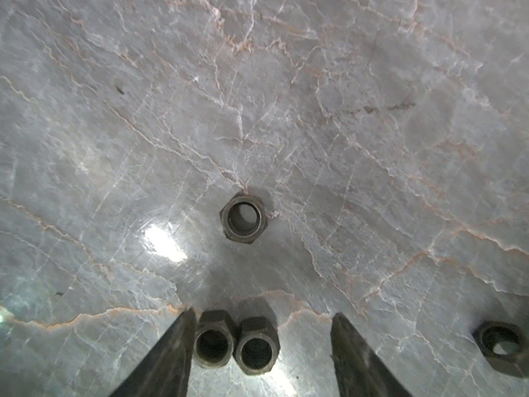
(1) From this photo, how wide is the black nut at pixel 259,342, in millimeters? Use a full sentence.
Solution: The breadth of the black nut at pixel 259,342 is about 20 mm.
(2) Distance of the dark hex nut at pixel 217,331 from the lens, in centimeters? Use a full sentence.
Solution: From the lens, the dark hex nut at pixel 217,331 is about 10.8 cm away.
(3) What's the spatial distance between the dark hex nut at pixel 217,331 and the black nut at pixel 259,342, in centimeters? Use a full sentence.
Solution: A string stretched from the dark hex nut at pixel 217,331 to the black nut at pixel 259,342 would measure 2.2 cm.
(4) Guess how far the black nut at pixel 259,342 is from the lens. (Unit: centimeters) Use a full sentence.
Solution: The black nut at pixel 259,342 is at a depth of 11.1 cm.
